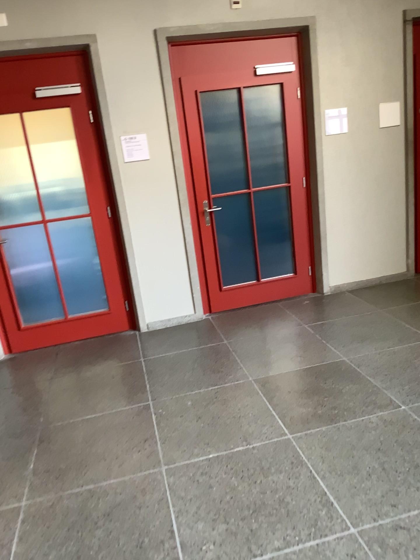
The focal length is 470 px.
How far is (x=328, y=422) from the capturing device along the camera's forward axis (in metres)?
2.58

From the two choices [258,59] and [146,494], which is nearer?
[146,494]

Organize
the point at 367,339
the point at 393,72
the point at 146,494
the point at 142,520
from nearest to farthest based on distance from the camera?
the point at 142,520
the point at 146,494
the point at 367,339
the point at 393,72

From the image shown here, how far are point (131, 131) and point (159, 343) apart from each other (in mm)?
1777

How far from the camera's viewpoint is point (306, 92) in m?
4.12

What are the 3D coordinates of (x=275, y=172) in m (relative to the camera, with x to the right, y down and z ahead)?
(0.60, -0.98, 4.30)

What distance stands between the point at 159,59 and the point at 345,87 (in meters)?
1.68

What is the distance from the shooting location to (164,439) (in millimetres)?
2605

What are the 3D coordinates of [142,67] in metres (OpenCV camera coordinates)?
(-0.55, -1.69, 3.74)

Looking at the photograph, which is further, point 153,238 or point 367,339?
point 153,238

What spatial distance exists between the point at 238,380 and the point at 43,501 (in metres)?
1.39

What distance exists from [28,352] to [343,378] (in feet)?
8.78

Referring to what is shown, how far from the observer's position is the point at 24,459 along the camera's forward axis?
259 cm

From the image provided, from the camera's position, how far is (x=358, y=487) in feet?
6.85

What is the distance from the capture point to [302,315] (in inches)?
164

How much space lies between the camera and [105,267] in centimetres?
412

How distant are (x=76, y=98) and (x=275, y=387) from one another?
2725 mm

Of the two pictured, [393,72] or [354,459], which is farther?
[393,72]

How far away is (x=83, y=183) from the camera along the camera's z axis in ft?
12.8

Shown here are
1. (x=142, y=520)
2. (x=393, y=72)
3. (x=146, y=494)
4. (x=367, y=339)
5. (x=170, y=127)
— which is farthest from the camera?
(x=393, y=72)

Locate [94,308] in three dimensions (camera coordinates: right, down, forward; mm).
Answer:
(-1053, 271, 4203)

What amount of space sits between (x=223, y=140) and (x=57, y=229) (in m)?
1.64

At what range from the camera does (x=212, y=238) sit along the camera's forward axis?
428cm
